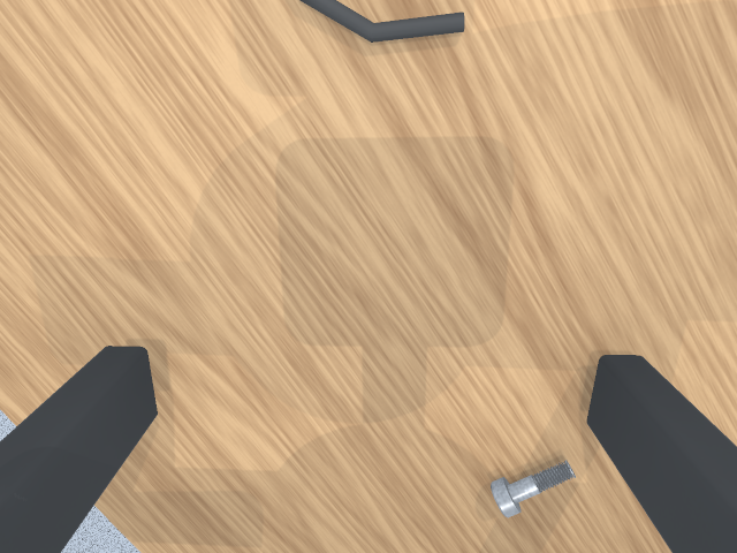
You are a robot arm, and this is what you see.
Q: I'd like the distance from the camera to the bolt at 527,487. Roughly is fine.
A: 127 mm
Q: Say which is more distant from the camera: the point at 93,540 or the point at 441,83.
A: The point at 93,540
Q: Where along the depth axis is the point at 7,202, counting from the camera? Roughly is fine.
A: 118 mm
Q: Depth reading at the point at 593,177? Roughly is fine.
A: 108 mm
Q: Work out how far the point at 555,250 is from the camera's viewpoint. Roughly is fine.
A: 114 mm
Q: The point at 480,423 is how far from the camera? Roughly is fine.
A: 130 mm
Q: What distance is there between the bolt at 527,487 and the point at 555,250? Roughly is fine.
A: 64 mm
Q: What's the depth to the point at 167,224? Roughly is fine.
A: 117 mm
